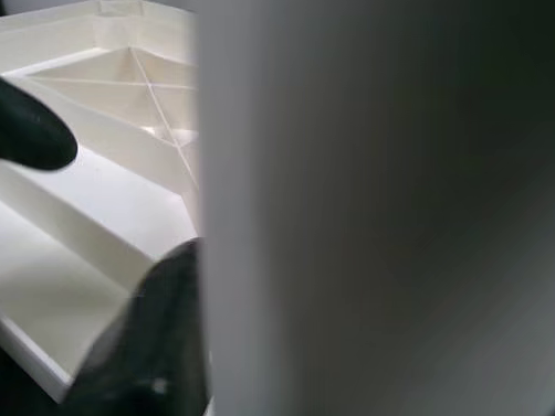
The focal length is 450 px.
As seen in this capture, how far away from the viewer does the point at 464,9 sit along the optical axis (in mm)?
44

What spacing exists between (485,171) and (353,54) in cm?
2.0

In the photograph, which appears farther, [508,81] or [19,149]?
[19,149]

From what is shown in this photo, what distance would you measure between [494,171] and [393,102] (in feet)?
0.047

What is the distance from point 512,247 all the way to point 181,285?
47 millimetres

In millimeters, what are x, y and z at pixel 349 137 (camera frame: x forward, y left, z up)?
(51, -8, 8)

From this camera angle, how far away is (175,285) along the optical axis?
0.229 feet

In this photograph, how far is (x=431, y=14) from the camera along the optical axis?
0.045m

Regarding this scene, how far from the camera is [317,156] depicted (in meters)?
0.052

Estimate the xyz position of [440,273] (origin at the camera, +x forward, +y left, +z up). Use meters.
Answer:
(0.055, -0.020, -0.008)

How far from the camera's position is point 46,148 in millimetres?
124

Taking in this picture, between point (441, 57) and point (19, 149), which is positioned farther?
point (19, 149)

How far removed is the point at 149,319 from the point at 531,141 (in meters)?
0.054

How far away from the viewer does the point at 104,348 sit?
64 millimetres

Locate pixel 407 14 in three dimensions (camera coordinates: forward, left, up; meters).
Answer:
(0.045, -0.013, 0.020)

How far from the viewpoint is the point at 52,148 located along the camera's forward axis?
12.5 cm

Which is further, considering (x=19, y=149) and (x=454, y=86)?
(x=19, y=149)

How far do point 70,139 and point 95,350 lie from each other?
0.085 m

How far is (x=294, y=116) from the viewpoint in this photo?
5.2cm

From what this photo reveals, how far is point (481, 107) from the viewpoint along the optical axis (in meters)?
0.048
